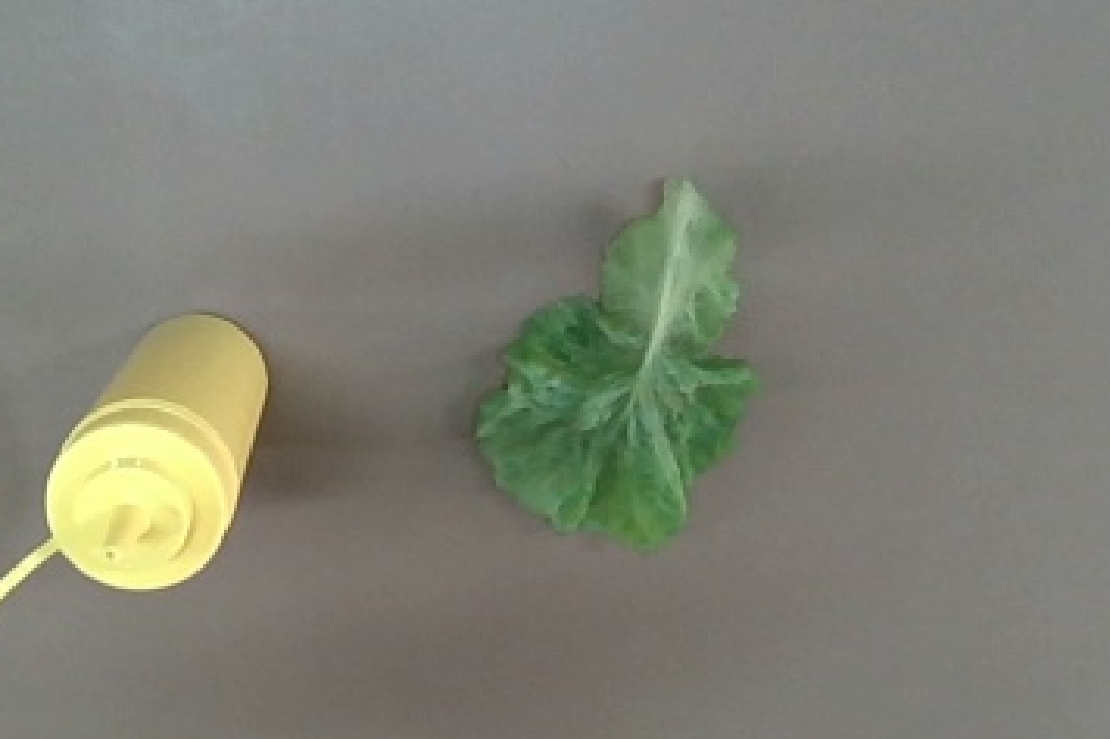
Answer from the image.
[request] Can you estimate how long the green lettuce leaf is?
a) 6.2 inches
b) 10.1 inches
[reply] a
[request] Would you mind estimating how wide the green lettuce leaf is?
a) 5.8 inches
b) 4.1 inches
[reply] b
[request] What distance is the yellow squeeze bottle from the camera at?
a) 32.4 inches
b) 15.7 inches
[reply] b
